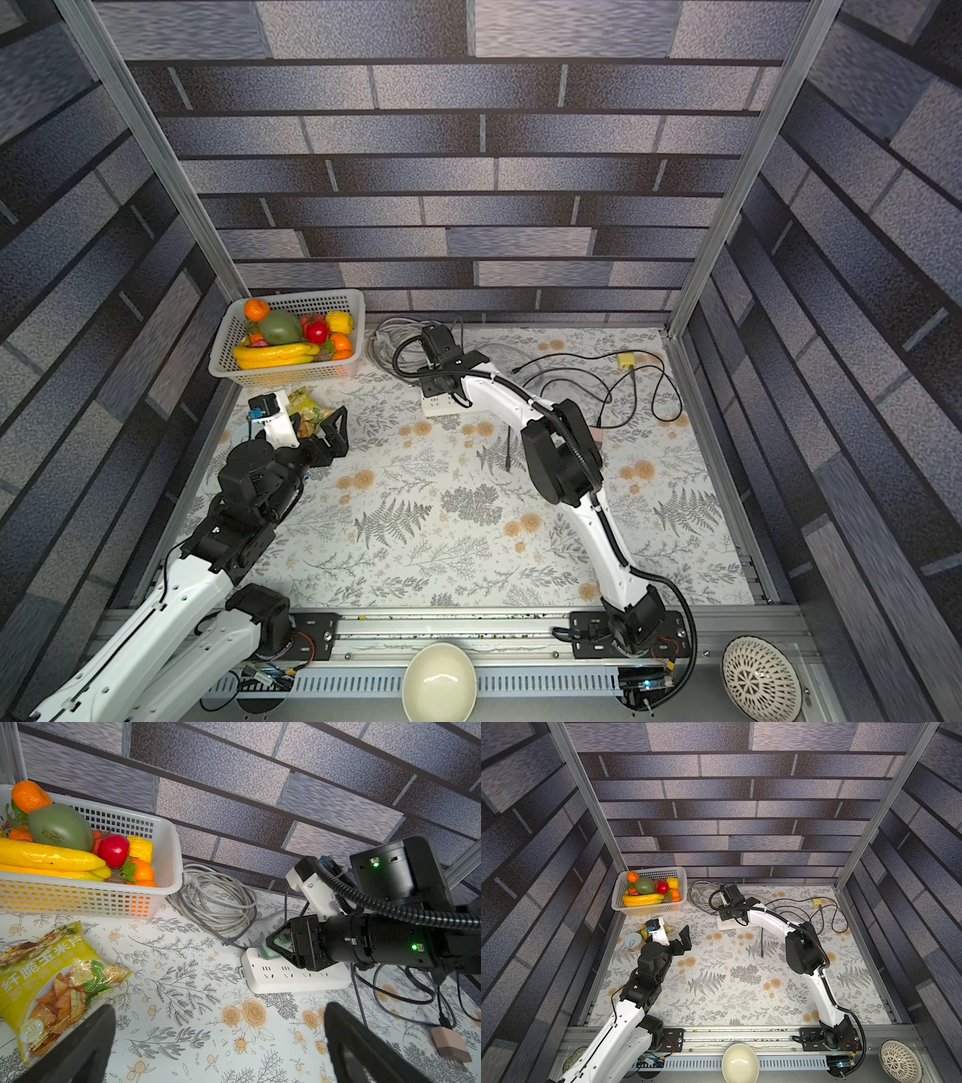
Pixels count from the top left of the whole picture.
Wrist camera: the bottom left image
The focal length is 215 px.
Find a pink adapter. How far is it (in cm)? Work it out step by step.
Pixel: (450, 1044)
Edge pixels: (440, 1054), (463, 1042)
Apparent size = √((463 − 440)² + (1054 − 1042)²) = 26 px
True size ≈ 5.0 cm
Distance = focal length × true size ÷ apparent size = 215 × 5.0 ÷ 26 = 41.3 cm
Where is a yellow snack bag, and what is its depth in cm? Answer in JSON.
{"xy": [54, 981], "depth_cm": 25.5}
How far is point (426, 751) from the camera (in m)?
0.492
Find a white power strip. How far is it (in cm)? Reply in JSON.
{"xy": [295, 977], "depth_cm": 39.3}
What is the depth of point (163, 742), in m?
0.440
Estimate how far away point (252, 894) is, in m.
0.596
